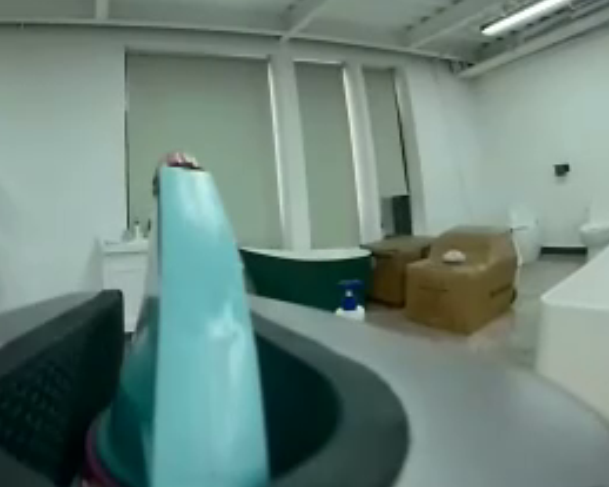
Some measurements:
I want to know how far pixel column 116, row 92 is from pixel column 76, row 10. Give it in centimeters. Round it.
82 cm
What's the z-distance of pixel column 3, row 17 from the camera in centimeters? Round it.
173 cm
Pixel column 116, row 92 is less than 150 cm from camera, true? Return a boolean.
false
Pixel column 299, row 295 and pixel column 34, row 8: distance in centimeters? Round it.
323 cm
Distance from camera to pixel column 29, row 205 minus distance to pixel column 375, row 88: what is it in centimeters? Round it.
-194 cm
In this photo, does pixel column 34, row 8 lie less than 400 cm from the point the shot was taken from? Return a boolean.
true
